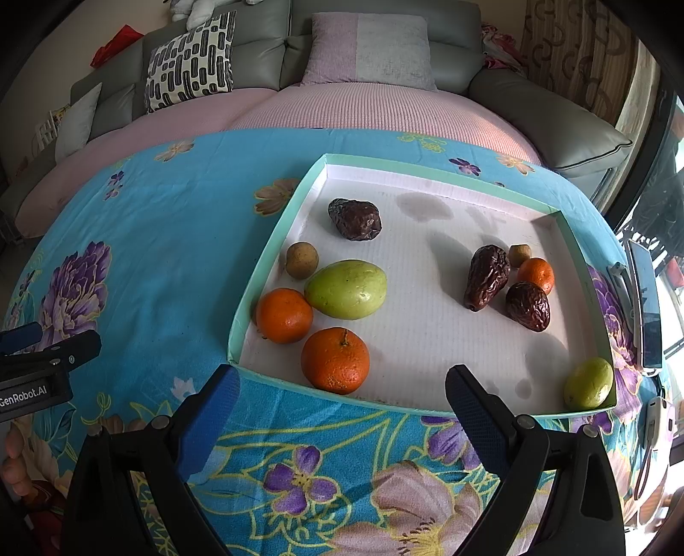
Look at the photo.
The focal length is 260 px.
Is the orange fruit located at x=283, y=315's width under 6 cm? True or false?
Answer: true
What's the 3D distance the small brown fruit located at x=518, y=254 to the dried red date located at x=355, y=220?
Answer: approximately 14.9 cm
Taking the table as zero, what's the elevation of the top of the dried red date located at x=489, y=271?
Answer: approximately 3.2 cm
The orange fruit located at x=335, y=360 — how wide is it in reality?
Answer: approximately 3.8 cm
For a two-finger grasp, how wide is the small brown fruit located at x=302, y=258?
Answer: approximately 2.4 cm
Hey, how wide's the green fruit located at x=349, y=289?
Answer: approximately 5.1 cm
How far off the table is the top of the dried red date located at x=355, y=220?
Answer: approximately 3.2 cm
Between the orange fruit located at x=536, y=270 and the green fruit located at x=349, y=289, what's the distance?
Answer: approximately 15.7 cm
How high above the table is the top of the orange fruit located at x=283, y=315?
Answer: approximately 3.0 cm
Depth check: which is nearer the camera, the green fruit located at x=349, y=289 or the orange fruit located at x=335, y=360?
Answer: the orange fruit
